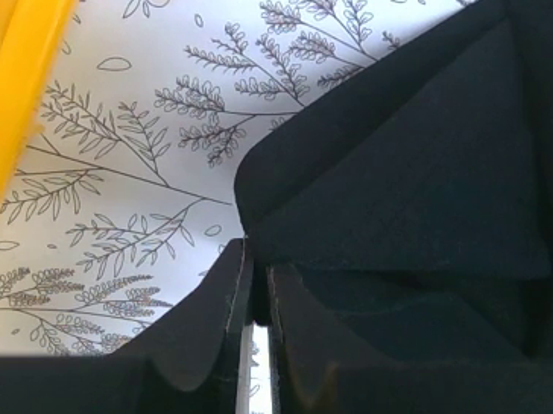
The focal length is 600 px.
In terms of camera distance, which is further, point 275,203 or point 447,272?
point 447,272

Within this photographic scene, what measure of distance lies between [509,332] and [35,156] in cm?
19.6

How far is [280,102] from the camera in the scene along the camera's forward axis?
22.1 centimetres

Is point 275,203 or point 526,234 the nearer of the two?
point 275,203

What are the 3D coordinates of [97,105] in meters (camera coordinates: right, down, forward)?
(-0.064, -0.036, 0.209)

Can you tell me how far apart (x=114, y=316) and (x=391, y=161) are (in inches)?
4.65

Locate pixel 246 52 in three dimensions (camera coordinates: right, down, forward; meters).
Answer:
(-0.011, -0.056, 0.215)

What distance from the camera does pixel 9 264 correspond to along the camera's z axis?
0.701 ft

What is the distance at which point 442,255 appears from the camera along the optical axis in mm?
229

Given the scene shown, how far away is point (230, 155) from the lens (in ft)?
0.725

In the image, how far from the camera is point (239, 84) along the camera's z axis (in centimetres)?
21.7

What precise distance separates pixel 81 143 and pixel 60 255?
4.2 cm

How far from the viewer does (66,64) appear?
0.205 m

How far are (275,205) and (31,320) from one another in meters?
0.100

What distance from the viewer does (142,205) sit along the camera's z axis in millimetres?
218

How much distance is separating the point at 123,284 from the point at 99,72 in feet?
0.257

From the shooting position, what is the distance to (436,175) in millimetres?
225

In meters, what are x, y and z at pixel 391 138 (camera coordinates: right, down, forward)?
(0.042, -0.025, 0.218)

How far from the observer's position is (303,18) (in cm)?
21.6

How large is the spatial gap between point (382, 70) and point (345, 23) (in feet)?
0.073
